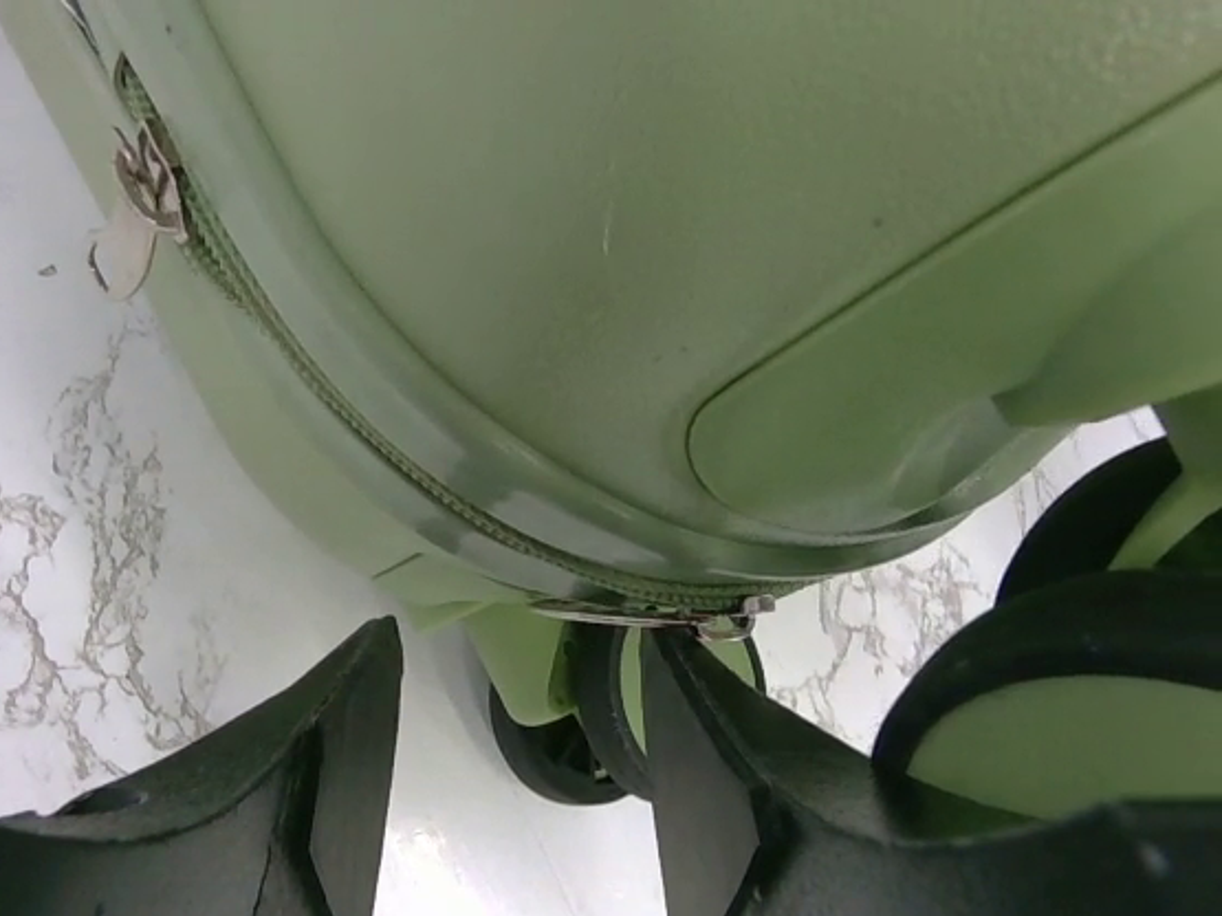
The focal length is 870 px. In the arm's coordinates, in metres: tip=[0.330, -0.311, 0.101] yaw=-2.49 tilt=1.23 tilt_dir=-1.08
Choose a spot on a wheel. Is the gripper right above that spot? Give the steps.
Wheel: at (553, 760)
Going straight down, the gripper lands at: (520, 639)
Gap right in the picture ~ 0.039 m
Gap up in the picture ~ -0.016 m
Picture right, in the arm's axes = (cos(yaw), sin(yaw)) = (cos(-2.49), sin(-2.49)) = (-0.795, -0.606)
Picture up, in the arm's axes = (-sin(yaw), cos(yaw)) = (0.606, -0.795)
Move = gap right * picture right + gap up * picture up = 0.039 * (-0.795, -0.606) + (-0.016) * (0.606, -0.795) = (-0.041, -0.011) m
Goal = tip + move = (0.330, -0.311) + (-0.041, -0.011) = (0.289, -0.322) m
Length of the move = sqrt((-0.041)**2 + (-0.011)**2) = 0.042 m
Lined up (within 0.02 m)? 0.042 >= 0.02, so no
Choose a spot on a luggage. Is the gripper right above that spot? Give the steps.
Luggage: at (622, 318)
Going straight down, the gripper lands at: (520, 639)
Gap right in the picture ~ -0.022 m (measured in the arm's xy plane; from this camera angle, the point appears right of the landing spot)
Gap up in the picture ~ 0.018 m
Picture right, in the arm's axes = (cos(yaw), sin(yaw)) = (cos(-2.49), sin(-2.49)) = (-0.795, -0.606)
Picture up, in the arm's axes = (-sin(yaw), cos(yaw)) = (0.606, -0.795)
Move = gap right * picture right + gap up * picture up = -0.022 * (-0.795, -0.606) + 0.018 * (0.606, -0.795) = (0.028, -0.001) m
Goal = tip + move = (0.330, -0.311) + (0.028, -0.001) = (0.358, -0.312) m
Length of the move = sqrt(0.028**2 + (-0.001)**2) = 0.028 m
Lined up (within 0.02 m)? 0.028 >= 0.02, so no
